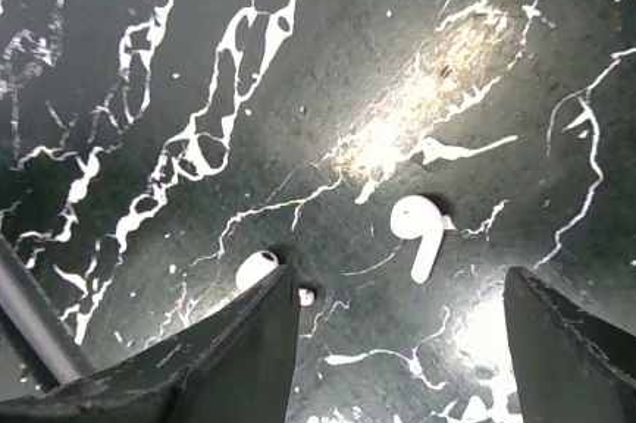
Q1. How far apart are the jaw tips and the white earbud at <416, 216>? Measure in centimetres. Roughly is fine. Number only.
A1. 6

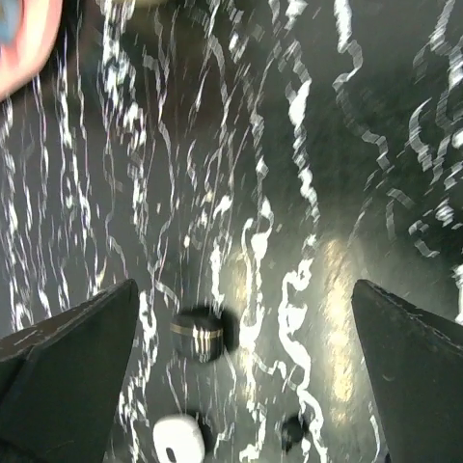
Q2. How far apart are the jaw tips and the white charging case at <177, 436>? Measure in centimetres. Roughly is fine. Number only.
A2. 26

